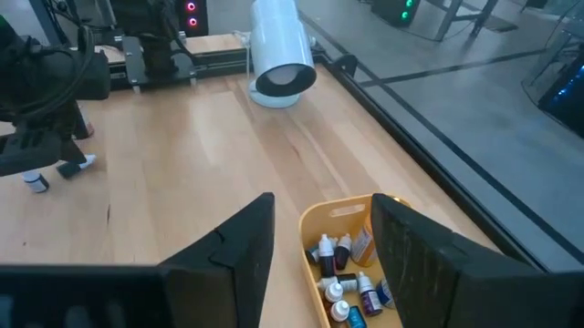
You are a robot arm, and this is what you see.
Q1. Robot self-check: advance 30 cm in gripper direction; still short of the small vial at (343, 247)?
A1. nope

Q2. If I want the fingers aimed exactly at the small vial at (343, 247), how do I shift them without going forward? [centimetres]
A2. right by 5.5 cm, then down by 17.3 cm

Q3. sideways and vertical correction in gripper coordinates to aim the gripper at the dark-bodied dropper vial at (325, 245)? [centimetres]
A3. right by 3.0 cm, then down by 15.9 cm

